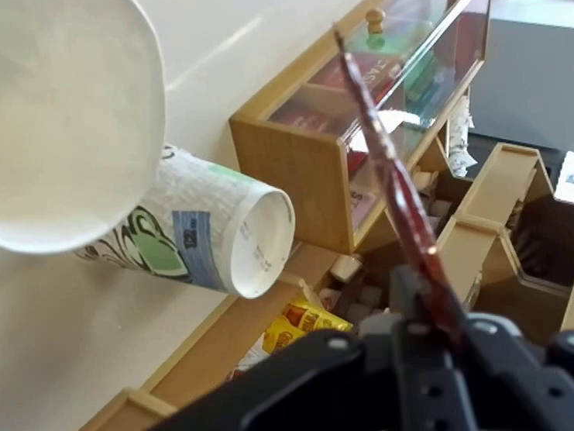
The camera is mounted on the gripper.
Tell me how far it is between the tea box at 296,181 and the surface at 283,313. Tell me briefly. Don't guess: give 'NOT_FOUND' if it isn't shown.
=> Looks like 12.5cm.
